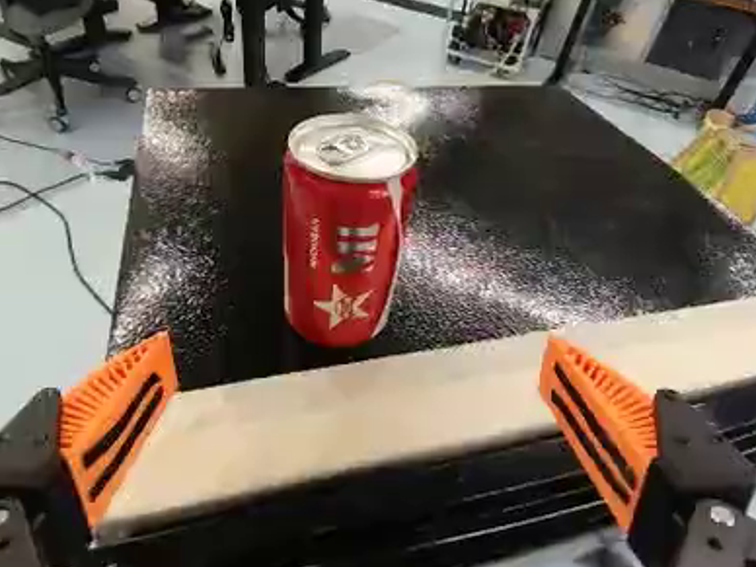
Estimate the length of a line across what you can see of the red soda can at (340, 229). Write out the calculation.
Real size ≈ 5.5 cm
Opposite edges: (284, 226), (404, 234)
Size in the image = √((404 - 284)² + (234 - 226)²) = 120 px
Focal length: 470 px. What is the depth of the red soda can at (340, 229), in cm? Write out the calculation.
Depth = focal length × real size / size in the image = 470 × 5.5 / 120 = 21.5 cm
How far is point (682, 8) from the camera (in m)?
2.70
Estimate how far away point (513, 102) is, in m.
0.51
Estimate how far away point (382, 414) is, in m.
0.21
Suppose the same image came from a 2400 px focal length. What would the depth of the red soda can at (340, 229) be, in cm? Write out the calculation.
Depth = focal length × real size / size in the image = 2400 × 5.5 / 120 = 110.0 cm
